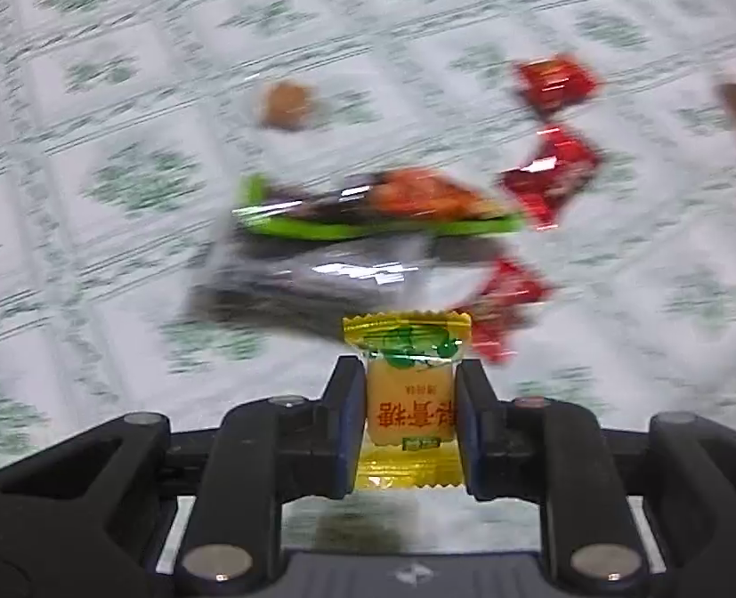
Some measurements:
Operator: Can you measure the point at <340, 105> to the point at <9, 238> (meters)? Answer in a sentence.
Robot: A string stretched from the point at <340, 105> to the point at <9, 238> would measure 0.17 meters.
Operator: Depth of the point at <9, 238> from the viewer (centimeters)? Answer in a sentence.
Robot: The point at <9, 238> sits 27 centimeters from the camera.
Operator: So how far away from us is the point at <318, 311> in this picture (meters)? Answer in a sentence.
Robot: The point at <318, 311> is at a depth of 0.25 meters.
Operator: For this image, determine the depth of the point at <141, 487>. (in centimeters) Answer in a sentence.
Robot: The distance between the lens and the point at <141, 487> is 9 centimeters.
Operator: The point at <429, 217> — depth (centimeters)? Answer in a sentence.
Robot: From the lens, the point at <429, 217> is about 26 centimeters away.
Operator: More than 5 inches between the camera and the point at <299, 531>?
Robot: yes
